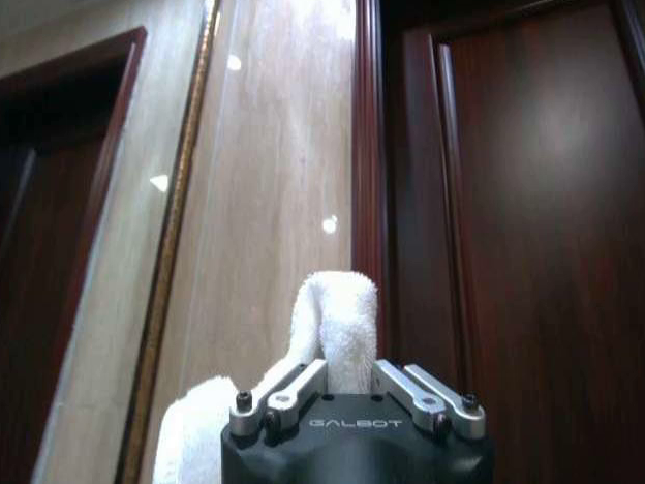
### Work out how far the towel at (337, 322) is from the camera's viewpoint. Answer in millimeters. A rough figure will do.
185 mm.

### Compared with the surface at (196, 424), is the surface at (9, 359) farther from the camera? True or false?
True.

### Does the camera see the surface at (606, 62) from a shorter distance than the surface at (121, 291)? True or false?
True.

